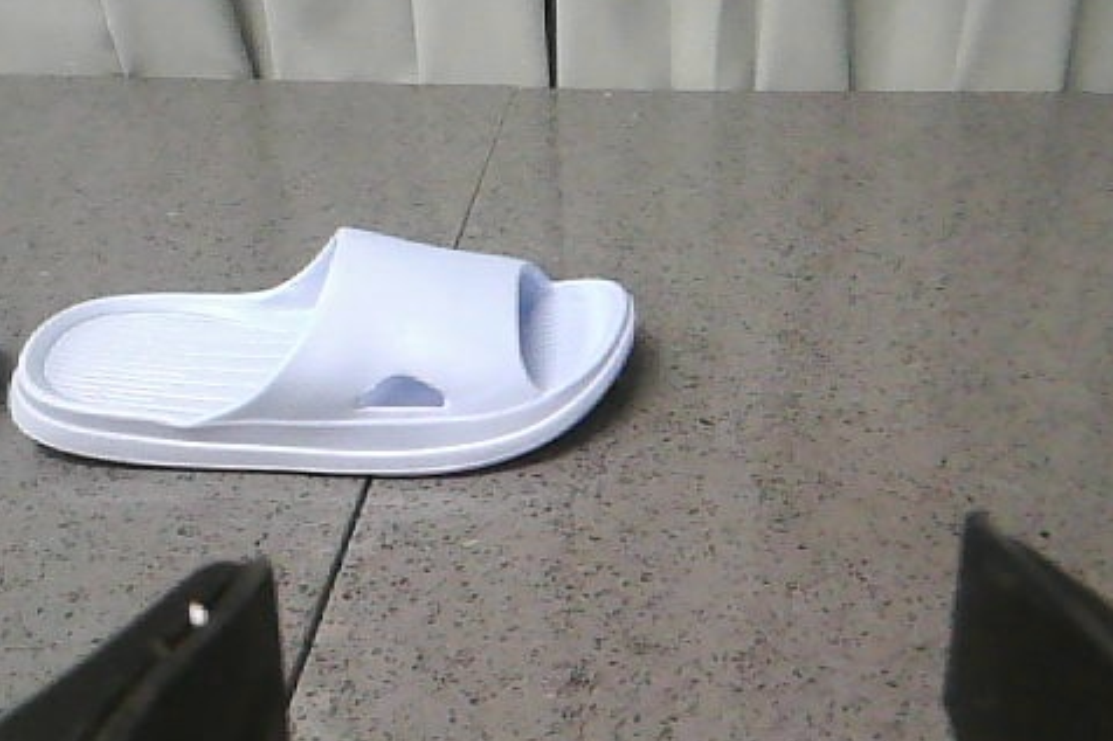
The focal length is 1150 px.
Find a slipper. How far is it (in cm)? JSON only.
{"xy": [405, 358], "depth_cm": 41.7}
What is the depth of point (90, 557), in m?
0.391
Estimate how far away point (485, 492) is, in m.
0.417
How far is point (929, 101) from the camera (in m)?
0.729
